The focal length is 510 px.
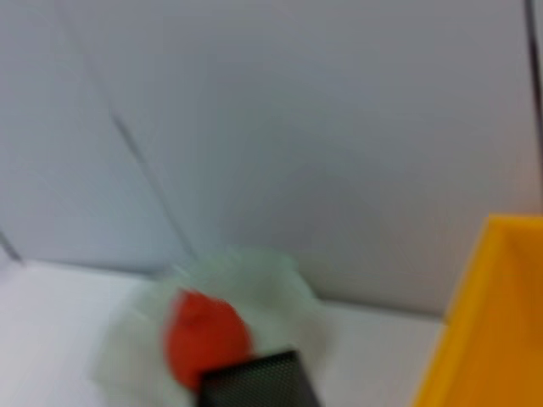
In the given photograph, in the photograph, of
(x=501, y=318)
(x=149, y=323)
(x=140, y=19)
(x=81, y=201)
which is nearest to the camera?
(x=501, y=318)

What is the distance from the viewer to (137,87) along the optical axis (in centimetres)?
51.1

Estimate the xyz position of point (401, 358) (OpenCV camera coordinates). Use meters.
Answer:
(0.107, 0.132, 0.446)

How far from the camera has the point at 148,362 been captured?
50.7cm

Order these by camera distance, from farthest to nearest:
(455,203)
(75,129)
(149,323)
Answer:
(75,129)
(149,323)
(455,203)

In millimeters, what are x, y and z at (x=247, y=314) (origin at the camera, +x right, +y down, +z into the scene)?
(-32, 118, 553)

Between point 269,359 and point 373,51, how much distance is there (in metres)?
0.22

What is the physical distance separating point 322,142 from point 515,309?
192 mm

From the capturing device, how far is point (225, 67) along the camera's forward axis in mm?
440

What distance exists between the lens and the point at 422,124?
376 millimetres

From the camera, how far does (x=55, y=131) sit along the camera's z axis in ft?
2.07

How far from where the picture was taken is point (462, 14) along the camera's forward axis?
1.057 ft

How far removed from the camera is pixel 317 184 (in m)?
0.46

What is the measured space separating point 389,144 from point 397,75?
0.185 feet

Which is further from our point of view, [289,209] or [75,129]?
[75,129]

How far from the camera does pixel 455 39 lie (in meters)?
0.33

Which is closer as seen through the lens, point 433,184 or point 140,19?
point 433,184

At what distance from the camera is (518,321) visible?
353mm

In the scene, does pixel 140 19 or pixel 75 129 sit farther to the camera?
pixel 75 129

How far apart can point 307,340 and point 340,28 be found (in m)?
0.29

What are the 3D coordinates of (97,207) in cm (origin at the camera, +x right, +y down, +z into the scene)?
(-23.8, 0.3, 68.2)

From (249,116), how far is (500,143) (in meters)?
0.21

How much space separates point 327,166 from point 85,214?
40.7cm
